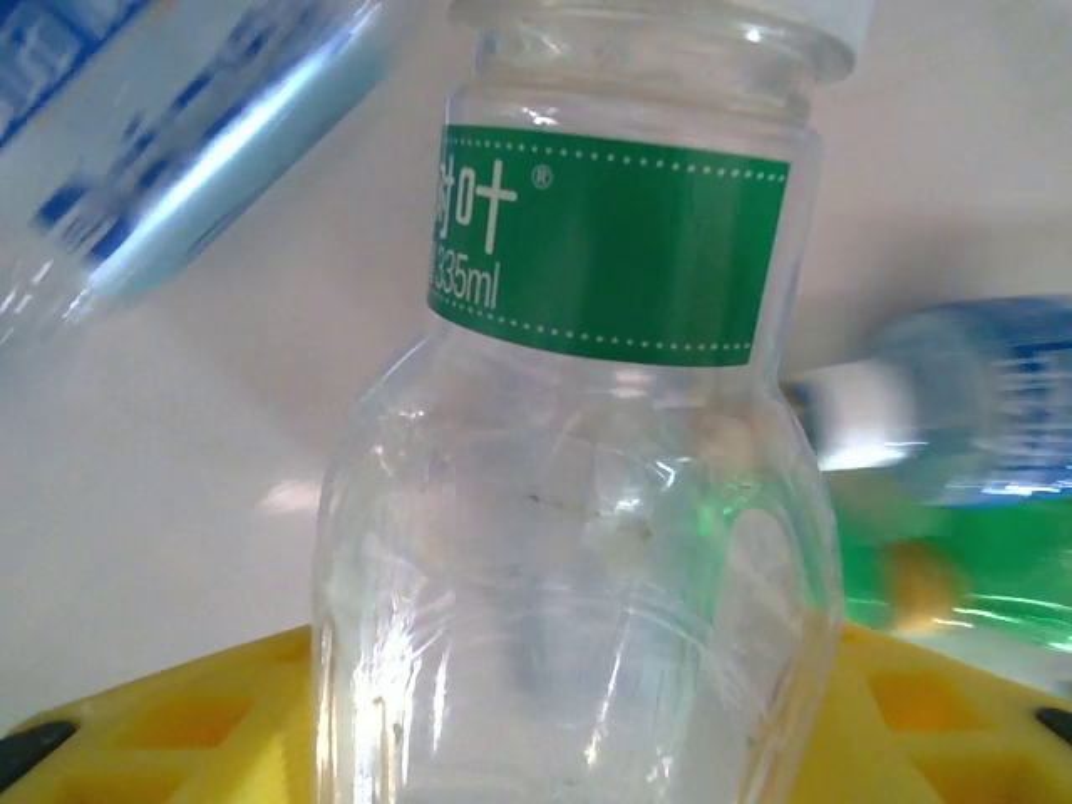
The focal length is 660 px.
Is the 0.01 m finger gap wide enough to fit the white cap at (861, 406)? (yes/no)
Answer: No.
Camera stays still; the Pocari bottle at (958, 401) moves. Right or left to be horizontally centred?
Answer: Left.
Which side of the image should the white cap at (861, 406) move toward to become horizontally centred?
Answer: Left.
